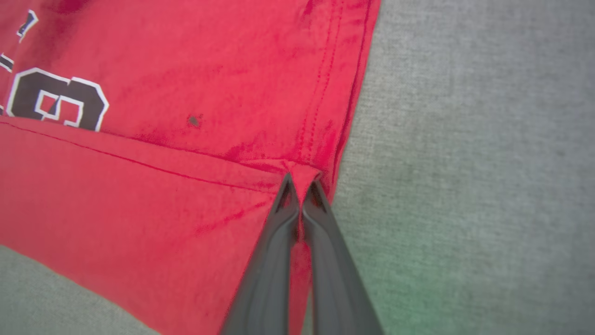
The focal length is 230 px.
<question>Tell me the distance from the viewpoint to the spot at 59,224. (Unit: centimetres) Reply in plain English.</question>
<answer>Measured from the camera, the spot at 59,224 is 12.8 centimeters away.</answer>
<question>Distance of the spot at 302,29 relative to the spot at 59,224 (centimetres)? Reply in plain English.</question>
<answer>A straight line from the spot at 59,224 to the spot at 302,29 would be 17.8 centimeters long.</answer>
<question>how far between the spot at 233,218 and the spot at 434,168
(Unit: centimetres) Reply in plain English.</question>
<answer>As the crow flies, the spot at 233,218 to the spot at 434,168 is 9.2 centimeters.</answer>
